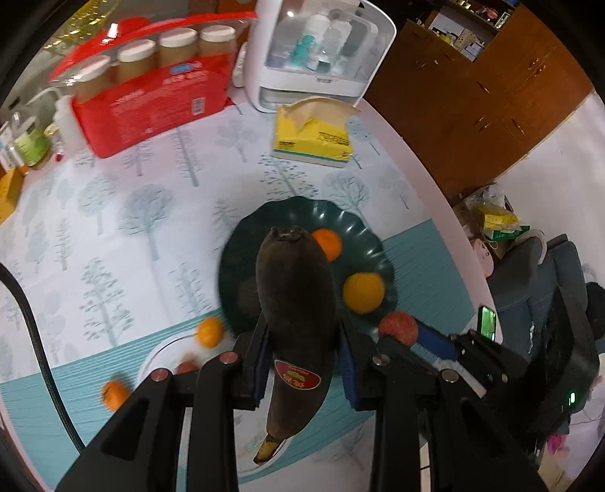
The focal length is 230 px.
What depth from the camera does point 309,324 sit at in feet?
0.313

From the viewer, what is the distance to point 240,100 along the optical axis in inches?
16.15

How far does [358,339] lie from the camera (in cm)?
9.7

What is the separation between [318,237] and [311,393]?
0.688ft

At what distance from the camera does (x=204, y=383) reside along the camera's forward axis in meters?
0.065

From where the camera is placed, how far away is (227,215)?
31.1 centimetres

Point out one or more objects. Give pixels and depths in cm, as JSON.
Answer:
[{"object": "overripe banana", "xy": [295, 303], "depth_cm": 9.1}, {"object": "green plate", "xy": [363, 227], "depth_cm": 33.5}]

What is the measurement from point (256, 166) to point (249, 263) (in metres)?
0.171

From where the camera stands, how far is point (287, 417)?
11.6 centimetres

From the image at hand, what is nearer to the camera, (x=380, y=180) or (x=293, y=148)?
(x=293, y=148)

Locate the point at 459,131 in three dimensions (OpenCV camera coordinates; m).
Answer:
(1.144, -0.906, 1.215)

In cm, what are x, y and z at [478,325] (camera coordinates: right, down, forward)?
(37.5, 14.5, 37.1)

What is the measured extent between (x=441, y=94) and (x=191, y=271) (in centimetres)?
192.7

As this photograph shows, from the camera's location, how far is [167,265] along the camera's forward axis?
10.37 inches

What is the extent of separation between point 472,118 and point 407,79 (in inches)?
25.27

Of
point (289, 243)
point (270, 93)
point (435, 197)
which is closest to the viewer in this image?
point (289, 243)

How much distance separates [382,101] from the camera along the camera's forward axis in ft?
5.443

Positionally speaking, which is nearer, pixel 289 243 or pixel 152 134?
pixel 289 243
